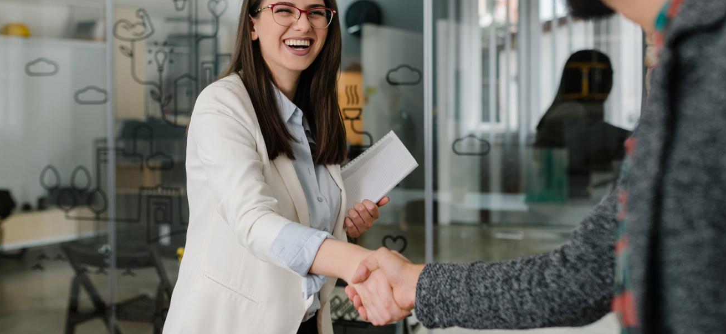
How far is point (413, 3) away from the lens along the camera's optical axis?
3060mm

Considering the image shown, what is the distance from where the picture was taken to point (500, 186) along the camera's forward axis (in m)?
3.06

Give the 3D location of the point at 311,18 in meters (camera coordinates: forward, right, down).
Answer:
(1.87, -0.12, -0.35)

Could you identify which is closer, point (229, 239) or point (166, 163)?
point (229, 239)

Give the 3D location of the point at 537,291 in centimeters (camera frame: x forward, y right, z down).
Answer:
(120, 25, 18)

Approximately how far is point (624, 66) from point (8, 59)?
265cm

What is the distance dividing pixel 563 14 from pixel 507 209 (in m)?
0.75

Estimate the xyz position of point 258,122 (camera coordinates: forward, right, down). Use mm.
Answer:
(1765, -230, -98)

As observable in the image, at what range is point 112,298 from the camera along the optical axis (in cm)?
353

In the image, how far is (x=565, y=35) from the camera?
9.65ft

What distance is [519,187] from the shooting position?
3.04m

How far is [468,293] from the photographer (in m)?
1.23

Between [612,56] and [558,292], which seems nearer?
[558,292]

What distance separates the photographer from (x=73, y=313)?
3.60m

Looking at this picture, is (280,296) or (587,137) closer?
(280,296)

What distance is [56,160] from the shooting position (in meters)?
3.59

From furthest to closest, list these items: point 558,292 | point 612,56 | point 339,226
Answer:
1. point 612,56
2. point 339,226
3. point 558,292

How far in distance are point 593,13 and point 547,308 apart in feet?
1.44

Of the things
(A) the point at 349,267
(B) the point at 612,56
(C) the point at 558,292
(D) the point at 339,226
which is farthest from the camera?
(B) the point at 612,56

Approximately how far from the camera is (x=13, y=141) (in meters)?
3.64

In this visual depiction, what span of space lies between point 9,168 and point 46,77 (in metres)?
0.48

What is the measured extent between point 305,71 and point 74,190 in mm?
1983

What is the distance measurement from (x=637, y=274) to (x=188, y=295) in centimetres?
120
